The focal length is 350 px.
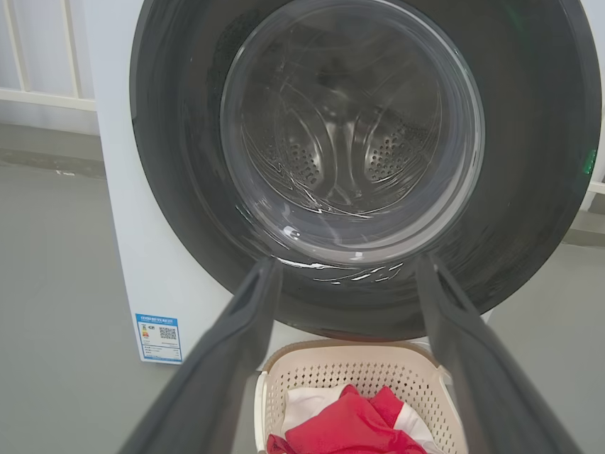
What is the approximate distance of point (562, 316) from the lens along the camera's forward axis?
86.4 centimetres

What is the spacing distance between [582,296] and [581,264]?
0.820 ft

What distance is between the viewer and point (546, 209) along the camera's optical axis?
31.2cm

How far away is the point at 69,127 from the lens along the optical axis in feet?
4.20

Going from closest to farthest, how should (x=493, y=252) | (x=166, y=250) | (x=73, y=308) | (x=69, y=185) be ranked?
(x=493, y=252) < (x=166, y=250) < (x=73, y=308) < (x=69, y=185)

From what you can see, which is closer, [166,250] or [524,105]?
[524,105]

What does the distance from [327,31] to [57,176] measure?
1.26 m

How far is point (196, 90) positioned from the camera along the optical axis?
15.52 inches

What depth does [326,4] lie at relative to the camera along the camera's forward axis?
338 millimetres

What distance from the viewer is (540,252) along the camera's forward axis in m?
0.33

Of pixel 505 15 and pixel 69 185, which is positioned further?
pixel 69 185

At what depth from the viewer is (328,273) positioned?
1.560ft

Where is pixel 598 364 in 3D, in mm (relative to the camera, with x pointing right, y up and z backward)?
(679, -322, -713)

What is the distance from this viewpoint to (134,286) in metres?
0.57

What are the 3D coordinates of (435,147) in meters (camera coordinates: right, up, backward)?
(0.167, 0.100, -0.415)

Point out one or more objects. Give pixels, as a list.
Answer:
- glass [349, 125]

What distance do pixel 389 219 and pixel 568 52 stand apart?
28.1 cm

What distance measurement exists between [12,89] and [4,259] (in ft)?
2.04
